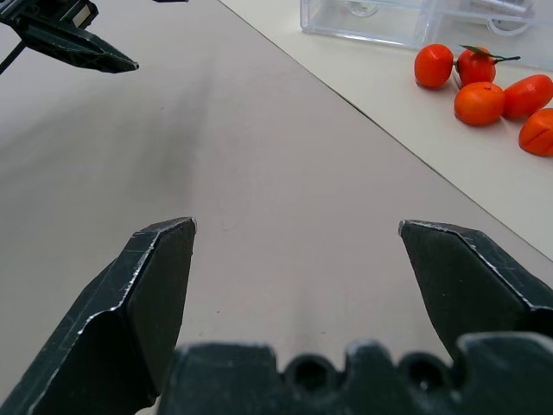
For this image, determine the depth of the point at column 248, row 82. (in centimeters) Answer in a sentence.
=> The point at column 248, row 82 sits about 38.4 cm away.
What's the straight distance from the point at column 518, row 98 over to the point at column 303, row 44? (in centimeters) Tell me briefly.
=> Approximately 24.8 cm.
depth from camera for the point at column 428, row 111
(in centimeters) Tell me briefly.
=> Looks like 33.8 cm.
